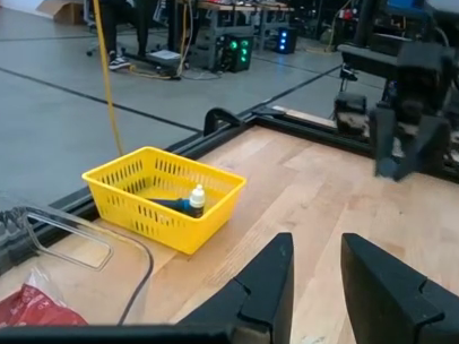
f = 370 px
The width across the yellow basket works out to 0.16 meters.
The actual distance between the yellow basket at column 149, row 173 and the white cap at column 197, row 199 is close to 0.10 meters.
